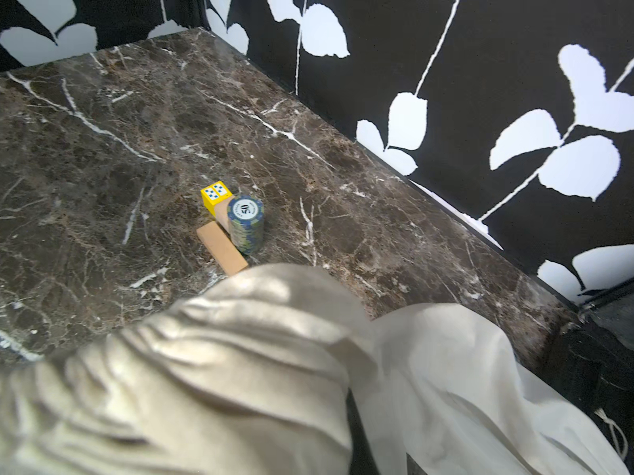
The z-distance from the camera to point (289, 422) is 0.071 meters.
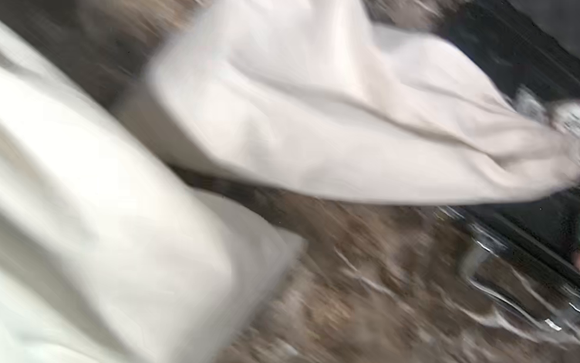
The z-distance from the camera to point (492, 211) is 0.318 meters.
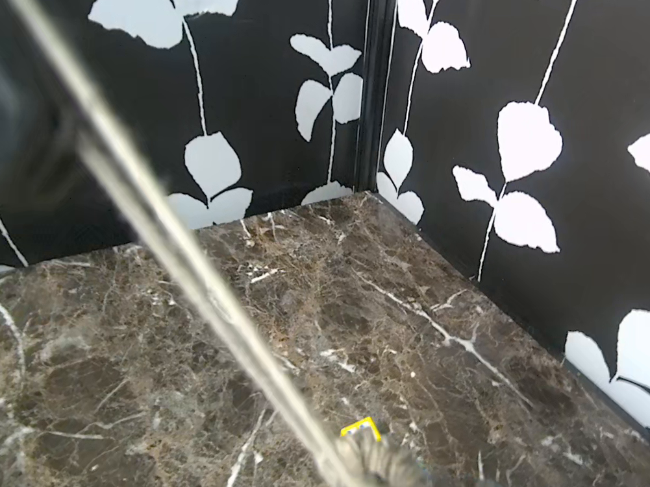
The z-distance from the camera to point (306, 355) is 0.492 meters.
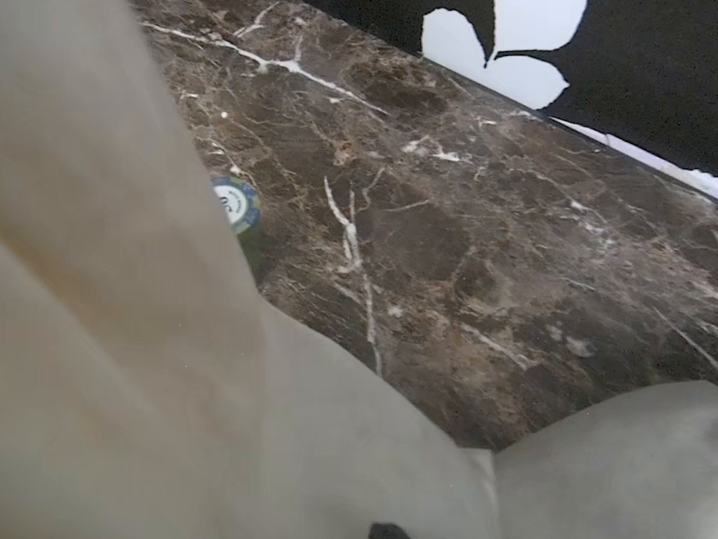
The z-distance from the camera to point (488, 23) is 0.433 meters.
